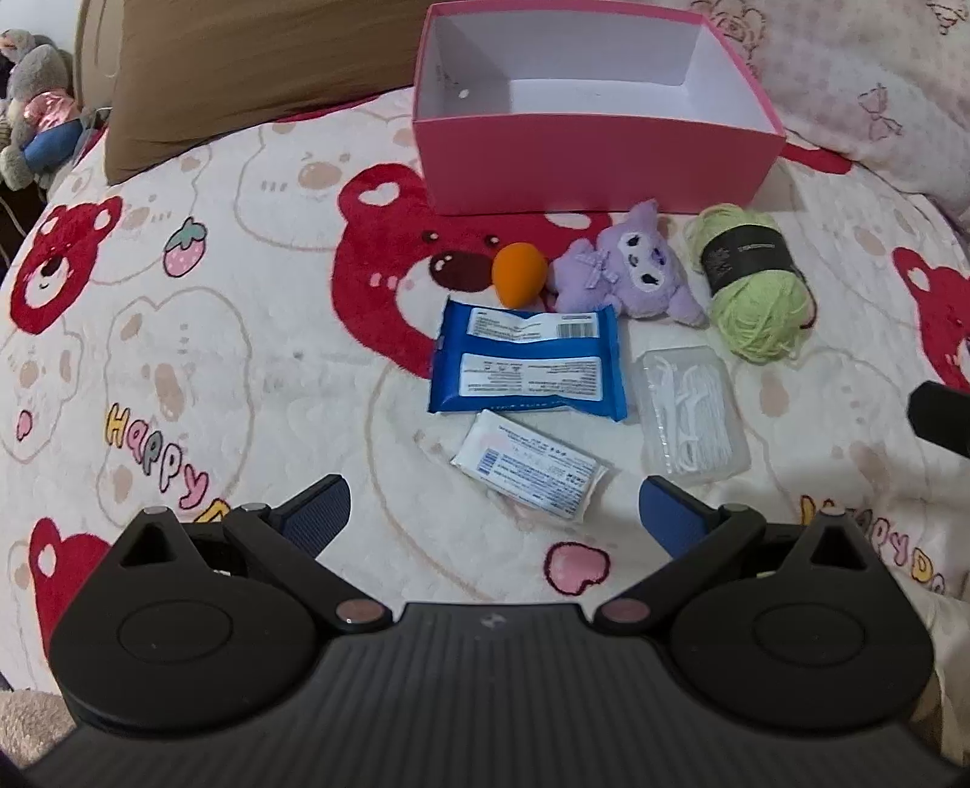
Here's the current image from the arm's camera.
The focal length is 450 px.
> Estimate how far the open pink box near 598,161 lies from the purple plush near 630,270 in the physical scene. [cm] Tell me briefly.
8.5 cm or so.
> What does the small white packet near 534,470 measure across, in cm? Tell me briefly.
My estimate is 4.4 cm.
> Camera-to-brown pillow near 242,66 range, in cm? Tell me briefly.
Somewhere near 37.4 cm.
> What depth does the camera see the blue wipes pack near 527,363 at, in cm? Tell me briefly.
29.1 cm.
